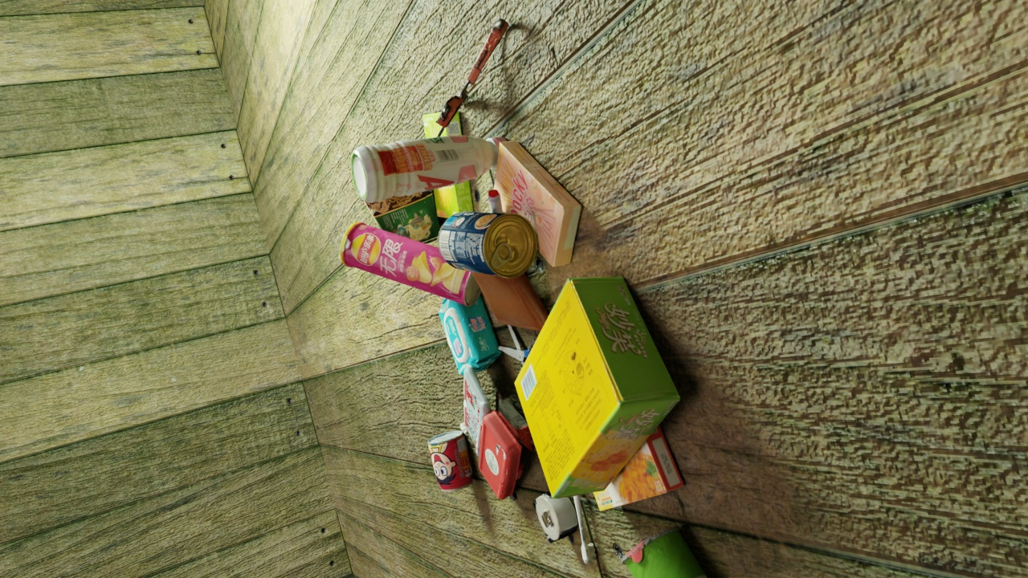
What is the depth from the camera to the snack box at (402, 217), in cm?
117.6
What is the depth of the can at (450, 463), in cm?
132.2
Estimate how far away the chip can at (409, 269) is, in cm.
108.9
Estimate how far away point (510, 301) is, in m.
0.953
